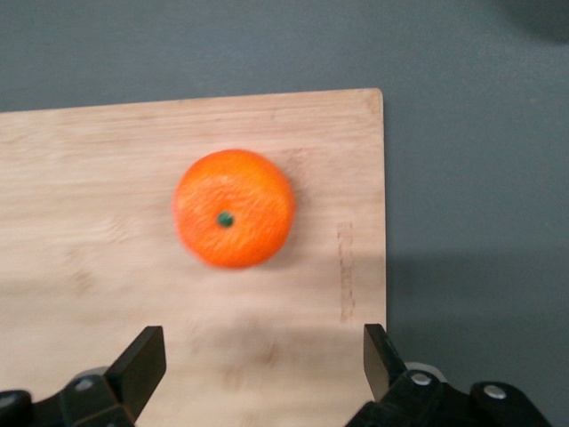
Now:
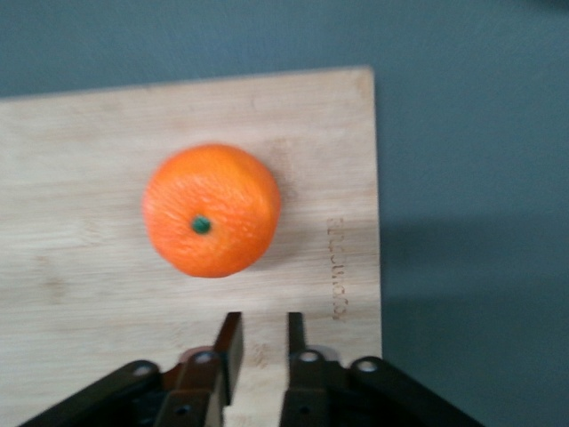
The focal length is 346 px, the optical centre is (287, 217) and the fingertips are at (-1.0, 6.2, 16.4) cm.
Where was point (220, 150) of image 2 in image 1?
[244, 155]
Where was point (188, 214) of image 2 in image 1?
[213, 210]
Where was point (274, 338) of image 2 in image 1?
[283, 341]
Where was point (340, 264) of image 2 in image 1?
[348, 268]
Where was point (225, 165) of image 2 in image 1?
[248, 167]
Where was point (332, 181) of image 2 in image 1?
[342, 188]
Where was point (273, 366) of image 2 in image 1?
[280, 368]
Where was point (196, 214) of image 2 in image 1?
[220, 210]
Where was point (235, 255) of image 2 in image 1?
[253, 248]
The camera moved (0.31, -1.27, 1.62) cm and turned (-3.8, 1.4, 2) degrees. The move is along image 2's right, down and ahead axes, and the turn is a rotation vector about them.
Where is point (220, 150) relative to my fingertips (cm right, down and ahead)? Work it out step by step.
In image 1: (244, 155)
Lens distortion: small
Corrected for the turn = (244, 155) rotated by (3.8, -1.4, -2) degrees = (232, 132)
Shift in y = 132 - 150 = -18 px
Pixels from centre = 132 - 217 = -85 px
Depth = (focal length · move down - pixels from centre · move ahead) / shift = (346 · (-1.27) - (-85) · 1.62) / (-18) = (-439.42 - (-137.7)) / (-18) = -301.72 / (-18) = 16.8 cm
Right of the camera = (x - centre x) · depth / focal length = (220 - 287) · 16.8 / 346 = -3.3 cm
Down from the camera = (y - centre y) · depth / focal length = (150 - 217) · 16.8 / 346 = -3.3 cm
From the fingertips = (right, down, depth) - fingertips = (-3.3, -3.3, 16.8) - (-1.0, 6.2, 16.4) = (-2.3, -9.5, 0.4) cm
If I closed now, would that point be between the fingertips? no
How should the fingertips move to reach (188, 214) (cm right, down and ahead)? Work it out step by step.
In image 1: (213, 210)
Lens distortion: small
Corrected for the turn = (213, 210) rotated by (3.8, -1.4, -2) degrees = (203, 190)
Shift in y = 190 - 214 = -24 px
Pixels from centre = 190 - 217 = -27 px
Depth = (focal length · move down - pixels from centre · move ahead) / shift = (346 · (-1.27) - (-27) · 1.62) / (-24) = (-439.42 - (-43.74)) / (-24) = -395.68 / (-24) = 16.5 cm
Right of the camera = (x - centre x) · depth / focal length = (188 - 287) · 16.5 / 346 = -4.7 cm
Down from the camera = (y - centre y) · depth / focal length = (214 - 217) · 16.5 / 346 = -0.1 cm
From the fingertips = (right, down, depth) - fingertips = (-4.7, -0.1, 16.5) - (-1.0, 6.2, 16.4) = (-3.7, -6.3, 0.1) cm
If I closed now, would that point be between the fingertips? no
